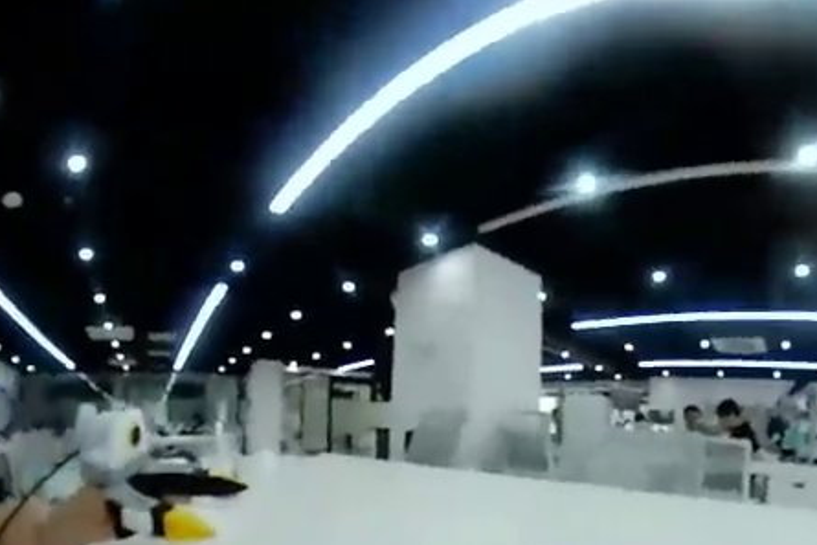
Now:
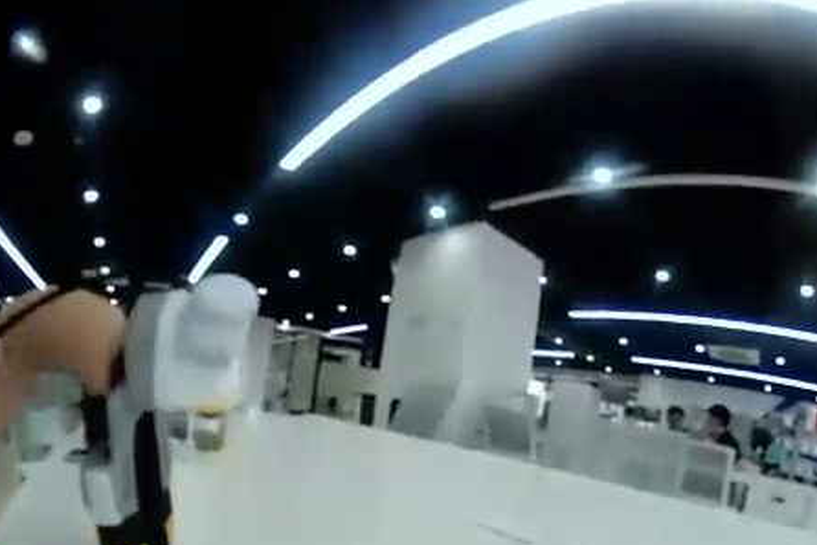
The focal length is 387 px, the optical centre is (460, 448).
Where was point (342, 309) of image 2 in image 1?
[347, 345]
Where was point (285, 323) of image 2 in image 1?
[293, 365]
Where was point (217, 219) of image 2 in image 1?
[214, 267]
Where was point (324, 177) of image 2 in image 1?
[315, 215]
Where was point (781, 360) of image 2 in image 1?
[786, 344]
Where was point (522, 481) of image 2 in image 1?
[539, 500]
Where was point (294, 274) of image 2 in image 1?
[296, 315]
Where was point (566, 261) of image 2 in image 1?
[563, 274]
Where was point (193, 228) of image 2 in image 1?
[192, 278]
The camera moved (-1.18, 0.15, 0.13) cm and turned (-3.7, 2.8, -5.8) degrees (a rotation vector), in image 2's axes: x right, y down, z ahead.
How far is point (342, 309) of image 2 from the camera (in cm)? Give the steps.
Same point in image 1: (347, 345)
Lens distortion: too large to triangulate
Depth by eye ≈ 459.6 cm
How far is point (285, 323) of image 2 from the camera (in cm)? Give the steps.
Same point in image 1: (293, 365)
Lens distortion: too large to triangulate
Depth by eye ≈ 496.9 cm
